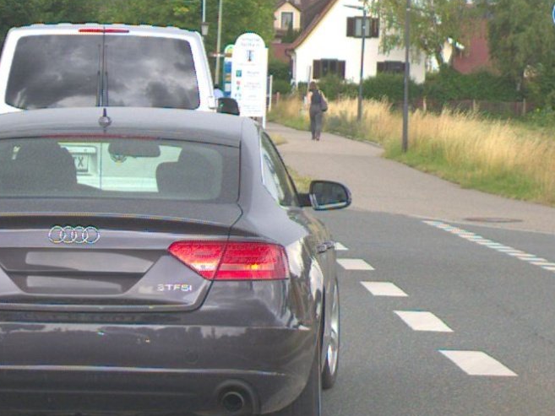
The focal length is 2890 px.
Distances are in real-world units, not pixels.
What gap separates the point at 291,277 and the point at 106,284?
0.67 meters

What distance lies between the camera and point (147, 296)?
10549 millimetres

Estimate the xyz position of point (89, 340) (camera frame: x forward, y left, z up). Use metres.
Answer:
(10.39, 0.67, -0.47)

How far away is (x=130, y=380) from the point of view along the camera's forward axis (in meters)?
10.4

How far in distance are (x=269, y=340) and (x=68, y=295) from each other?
749 mm

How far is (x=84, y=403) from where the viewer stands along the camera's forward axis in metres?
10.4

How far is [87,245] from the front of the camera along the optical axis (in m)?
10.5

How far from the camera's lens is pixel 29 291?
1049 cm

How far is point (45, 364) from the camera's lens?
34.3 ft

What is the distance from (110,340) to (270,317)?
0.63 meters

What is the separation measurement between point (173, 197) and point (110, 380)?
2.54 ft

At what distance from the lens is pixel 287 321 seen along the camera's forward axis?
10528mm

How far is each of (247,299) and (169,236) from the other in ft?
1.20

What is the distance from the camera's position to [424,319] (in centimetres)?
1923

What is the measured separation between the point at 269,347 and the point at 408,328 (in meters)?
8.05

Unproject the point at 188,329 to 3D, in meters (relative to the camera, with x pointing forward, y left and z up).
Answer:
(10.50, 0.32, -0.44)

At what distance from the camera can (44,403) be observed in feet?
34.1

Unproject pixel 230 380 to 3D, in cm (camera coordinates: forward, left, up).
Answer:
(1041, 17, -61)
